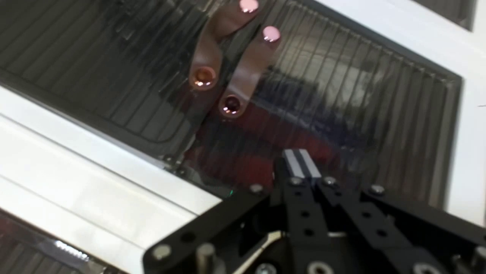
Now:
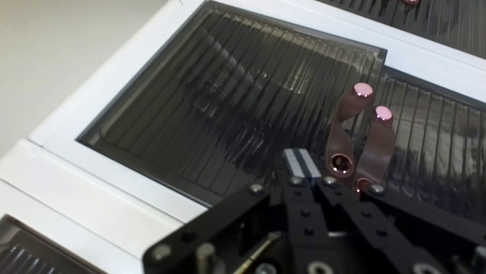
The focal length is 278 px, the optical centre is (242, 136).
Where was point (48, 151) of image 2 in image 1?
out of view
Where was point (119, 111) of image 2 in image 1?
out of view
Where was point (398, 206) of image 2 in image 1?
on the gripper
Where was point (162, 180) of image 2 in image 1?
[12, 86]
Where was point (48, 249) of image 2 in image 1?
out of view
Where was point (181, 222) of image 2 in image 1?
[28, 128]
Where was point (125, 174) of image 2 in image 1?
out of view
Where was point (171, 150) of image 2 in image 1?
[27, 55]
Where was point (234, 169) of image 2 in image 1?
[100, 80]
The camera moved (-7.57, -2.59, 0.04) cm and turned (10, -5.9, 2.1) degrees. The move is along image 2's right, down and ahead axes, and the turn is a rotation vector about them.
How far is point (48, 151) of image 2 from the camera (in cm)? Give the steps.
Same point in image 1: out of view, so can't triangulate
Depth by eye ~ 20.5 cm
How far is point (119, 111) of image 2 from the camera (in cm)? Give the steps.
Same point in image 1: out of view, so can't triangulate
Depth by eye ~ 23.0 cm
